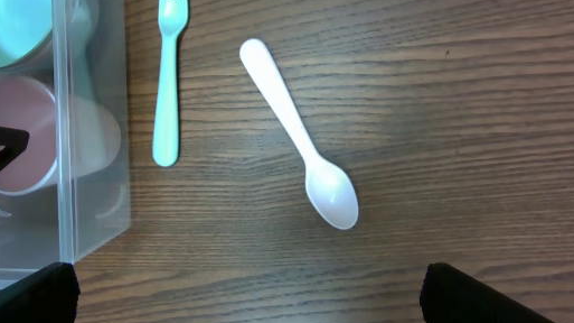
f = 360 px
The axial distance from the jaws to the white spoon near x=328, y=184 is 16.2 cm.
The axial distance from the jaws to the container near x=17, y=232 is 19.4 cm.
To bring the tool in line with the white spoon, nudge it right.
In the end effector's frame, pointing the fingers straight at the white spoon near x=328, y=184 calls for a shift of 6.1 cm right and 6.2 cm down.
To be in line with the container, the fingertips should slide 20.8 cm left.
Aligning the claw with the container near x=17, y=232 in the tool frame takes 20.8 cm left and 13.3 cm down.
